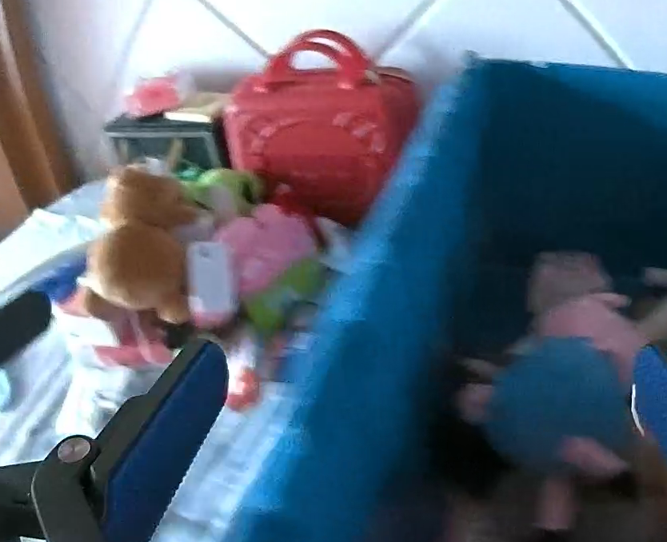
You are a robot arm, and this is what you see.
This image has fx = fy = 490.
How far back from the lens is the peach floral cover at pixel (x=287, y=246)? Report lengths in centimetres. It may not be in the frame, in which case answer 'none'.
none
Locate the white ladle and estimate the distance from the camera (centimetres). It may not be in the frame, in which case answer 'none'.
none
